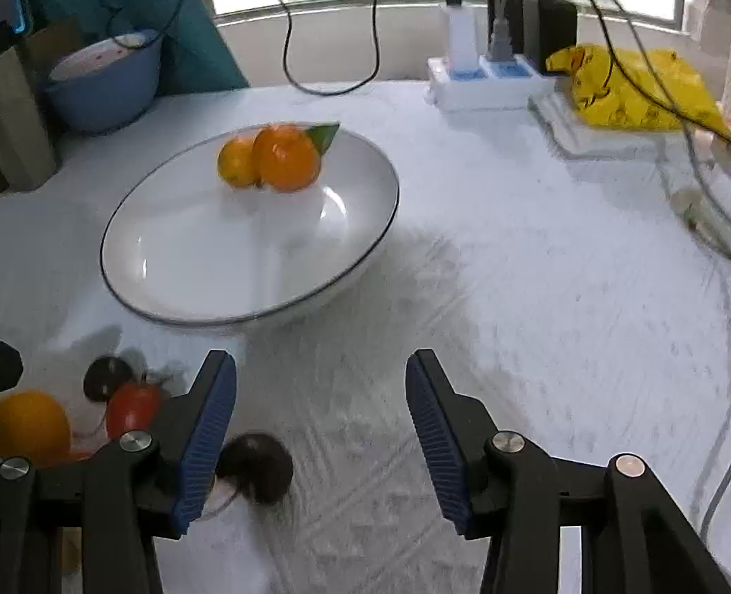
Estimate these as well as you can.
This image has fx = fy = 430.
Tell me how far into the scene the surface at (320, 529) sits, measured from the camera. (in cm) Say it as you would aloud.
fourteen centimetres
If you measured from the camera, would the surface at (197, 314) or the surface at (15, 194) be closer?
the surface at (197, 314)
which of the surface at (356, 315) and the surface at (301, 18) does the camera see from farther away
the surface at (301, 18)
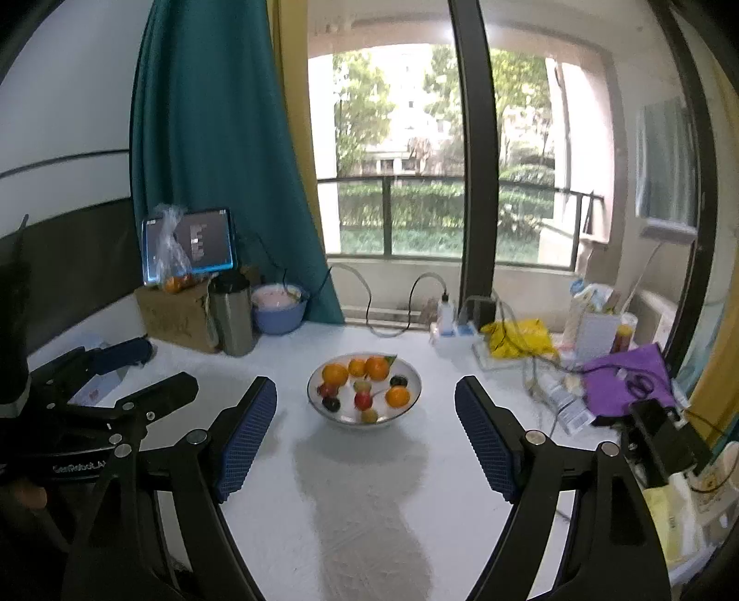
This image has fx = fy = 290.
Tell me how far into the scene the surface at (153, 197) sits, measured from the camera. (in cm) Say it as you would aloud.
fifty-five centimetres
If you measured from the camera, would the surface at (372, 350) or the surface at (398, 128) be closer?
the surface at (372, 350)
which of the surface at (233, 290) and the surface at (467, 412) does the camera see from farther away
the surface at (233, 290)
